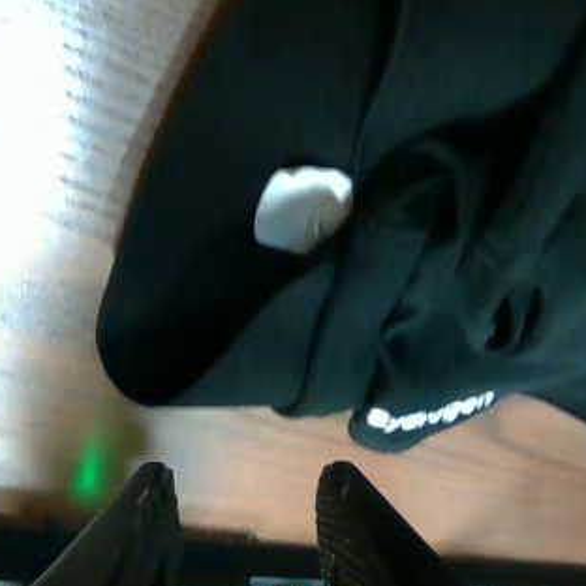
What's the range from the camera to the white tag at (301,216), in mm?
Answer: around 176 millimeters
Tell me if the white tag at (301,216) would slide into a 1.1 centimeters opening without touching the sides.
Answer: no
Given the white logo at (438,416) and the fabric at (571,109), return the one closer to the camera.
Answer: the fabric
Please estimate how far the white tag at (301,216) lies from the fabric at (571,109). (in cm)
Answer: around 7.6 centimeters
